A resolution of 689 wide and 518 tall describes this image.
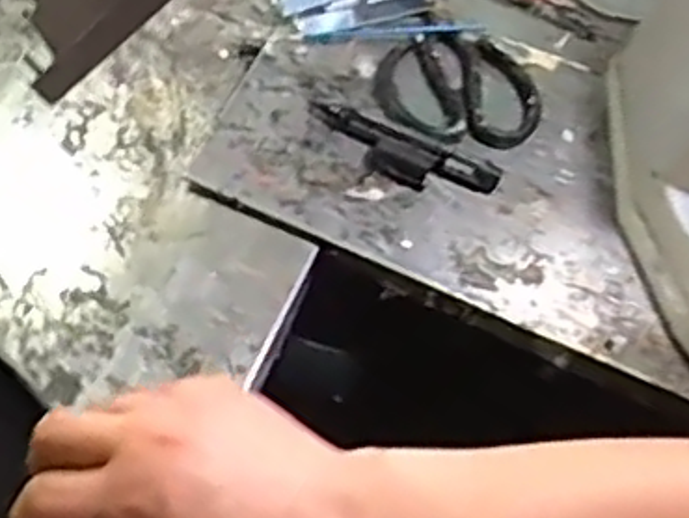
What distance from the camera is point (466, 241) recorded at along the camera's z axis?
2.163 feet

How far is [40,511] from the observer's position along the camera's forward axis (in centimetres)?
38.3

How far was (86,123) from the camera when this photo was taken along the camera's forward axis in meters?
0.656

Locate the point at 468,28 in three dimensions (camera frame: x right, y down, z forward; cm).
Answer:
(9.0, -16.9, 76.9)

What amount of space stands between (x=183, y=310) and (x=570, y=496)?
0.824 feet

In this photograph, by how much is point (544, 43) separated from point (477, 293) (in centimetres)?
24.3

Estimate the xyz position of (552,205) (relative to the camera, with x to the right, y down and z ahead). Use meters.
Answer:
(0.128, -0.036, 0.689)

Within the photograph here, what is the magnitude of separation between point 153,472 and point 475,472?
0.125 m

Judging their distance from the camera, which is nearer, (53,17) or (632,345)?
(53,17)

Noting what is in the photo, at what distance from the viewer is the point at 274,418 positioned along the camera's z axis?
1.401 feet

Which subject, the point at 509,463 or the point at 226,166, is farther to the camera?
the point at 226,166

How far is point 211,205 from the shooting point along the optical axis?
633mm

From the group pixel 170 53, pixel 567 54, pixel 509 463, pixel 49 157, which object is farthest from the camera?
pixel 567 54

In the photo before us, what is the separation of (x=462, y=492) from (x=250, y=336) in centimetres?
20.2

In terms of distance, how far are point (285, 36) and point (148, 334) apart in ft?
0.842

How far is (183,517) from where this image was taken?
15.00 inches

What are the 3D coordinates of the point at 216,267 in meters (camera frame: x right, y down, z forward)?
(-0.076, 0.005, 0.614)

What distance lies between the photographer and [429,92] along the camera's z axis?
71.2 centimetres

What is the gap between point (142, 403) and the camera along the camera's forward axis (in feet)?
1.337

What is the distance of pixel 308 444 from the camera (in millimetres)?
425

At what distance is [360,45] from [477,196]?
144 millimetres

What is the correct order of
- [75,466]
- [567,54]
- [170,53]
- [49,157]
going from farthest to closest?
[567,54] → [170,53] → [49,157] → [75,466]

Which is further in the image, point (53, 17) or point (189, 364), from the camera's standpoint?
point (189, 364)
